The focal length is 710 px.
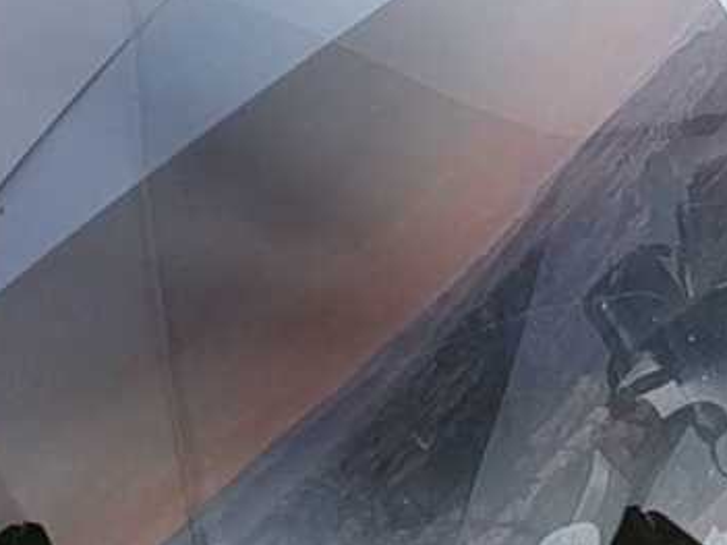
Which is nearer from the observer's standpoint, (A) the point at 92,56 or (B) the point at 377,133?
(A) the point at 92,56

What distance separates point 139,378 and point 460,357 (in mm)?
64

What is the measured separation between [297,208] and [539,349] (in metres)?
0.07

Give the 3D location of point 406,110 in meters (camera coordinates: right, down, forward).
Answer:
(0.008, -0.030, 0.132)

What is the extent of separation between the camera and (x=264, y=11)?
117 millimetres

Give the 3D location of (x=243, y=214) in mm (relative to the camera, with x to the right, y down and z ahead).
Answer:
(-20, -10, 117)

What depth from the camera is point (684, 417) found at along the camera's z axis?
183 mm

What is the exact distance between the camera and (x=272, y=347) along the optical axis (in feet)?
0.40

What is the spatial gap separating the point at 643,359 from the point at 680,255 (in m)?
0.03

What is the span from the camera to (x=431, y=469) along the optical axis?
13.9 cm

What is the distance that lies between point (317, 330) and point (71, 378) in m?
0.04

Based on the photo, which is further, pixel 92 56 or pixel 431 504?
pixel 431 504

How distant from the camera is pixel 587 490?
164 mm

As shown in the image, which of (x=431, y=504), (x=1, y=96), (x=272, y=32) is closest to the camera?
(x=1, y=96)

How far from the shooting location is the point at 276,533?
123mm

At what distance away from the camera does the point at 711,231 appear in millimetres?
186

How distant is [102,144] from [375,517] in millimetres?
85

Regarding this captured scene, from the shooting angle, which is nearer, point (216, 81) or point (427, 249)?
point (216, 81)

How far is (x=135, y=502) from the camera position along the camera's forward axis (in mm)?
110

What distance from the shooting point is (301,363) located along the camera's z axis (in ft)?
0.41

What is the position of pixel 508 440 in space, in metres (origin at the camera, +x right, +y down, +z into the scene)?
(0.031, 0.036, 0.149)

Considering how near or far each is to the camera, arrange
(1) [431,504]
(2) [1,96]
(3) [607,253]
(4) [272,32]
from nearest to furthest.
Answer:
(2) [1,96] < (4) [272,32] < (1) [431,504] < (3) [607,253]
